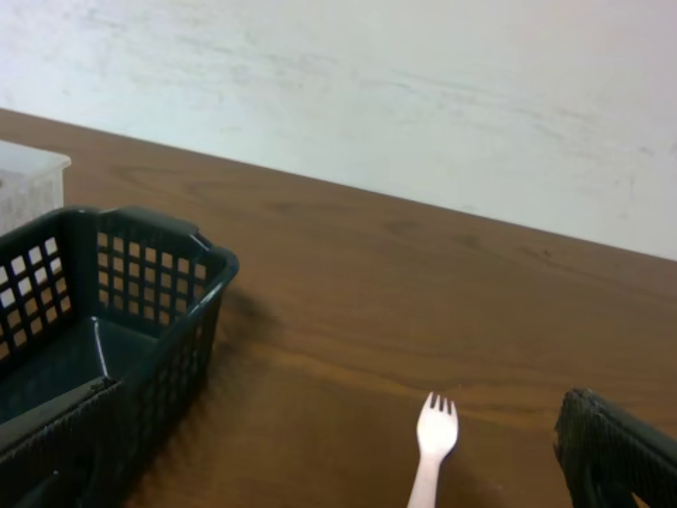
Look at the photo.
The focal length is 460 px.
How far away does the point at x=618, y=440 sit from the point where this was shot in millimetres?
76 millimeters
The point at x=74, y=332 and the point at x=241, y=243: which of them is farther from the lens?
the point at x=241, y=243
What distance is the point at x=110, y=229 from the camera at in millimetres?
291 millimeters
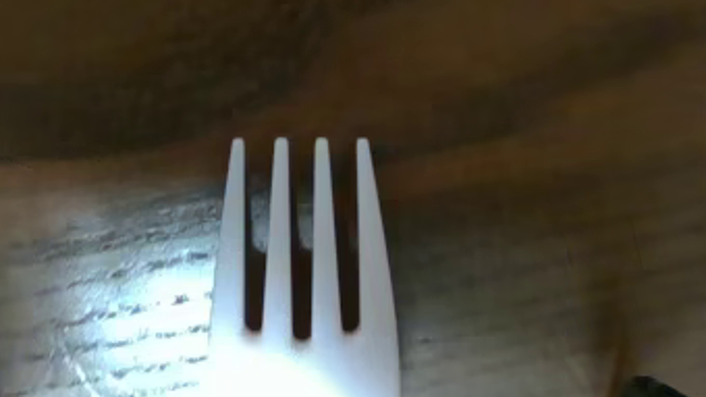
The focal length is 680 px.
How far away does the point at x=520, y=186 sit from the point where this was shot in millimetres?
89 millimeters
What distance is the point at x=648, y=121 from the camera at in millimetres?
87 millimeters
